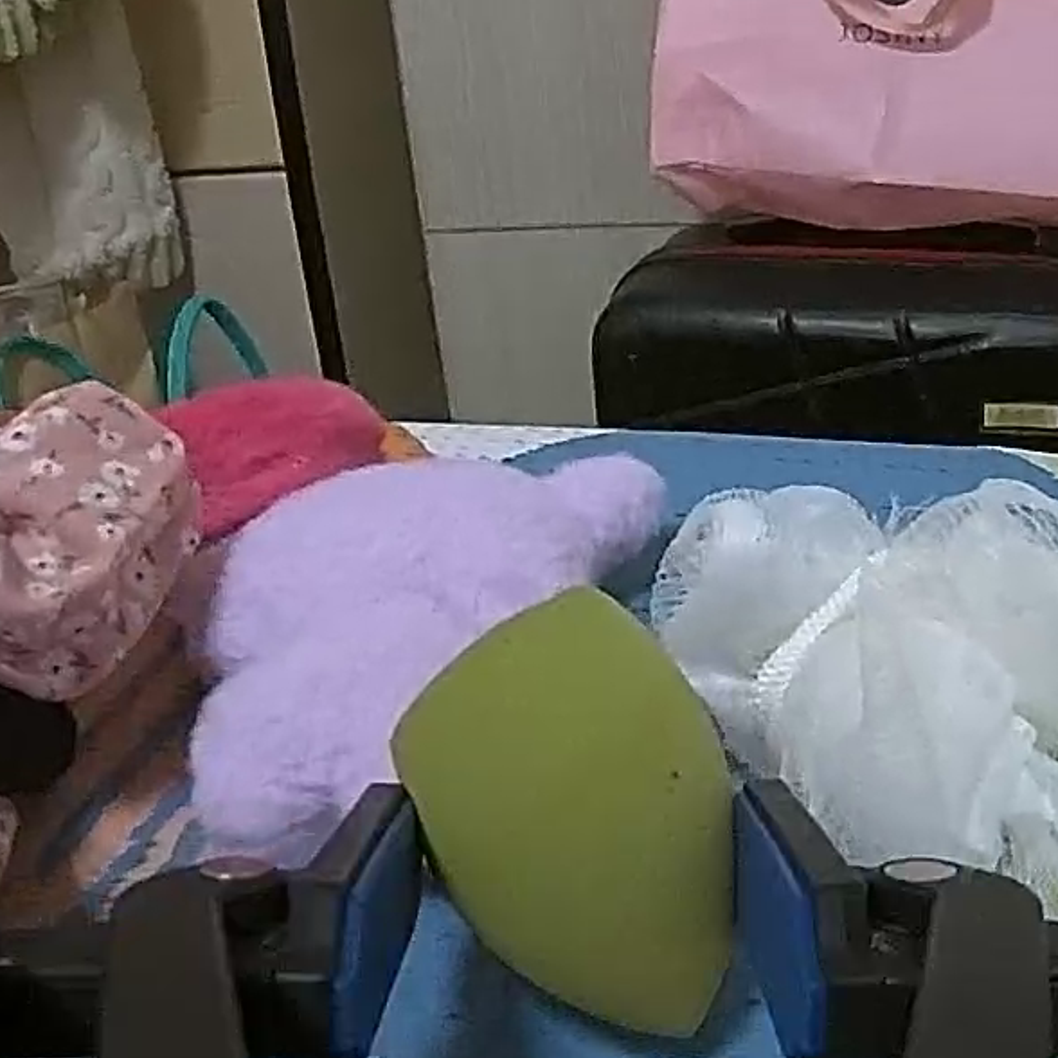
- the green teardrop sponge at pixel (x=564, y=762) width, estimated: 3 centimetres
- Euclidean distance the black suitcase at pixel (x=983, y=331) to the green teardrop sponge at pixel (x=564, y=762): 68 centimetres
- farther of the green teardrop sponge at pixel (x=564, y=762) and the pink tote bag at pixel (x=904, y=22): the pink tote bag
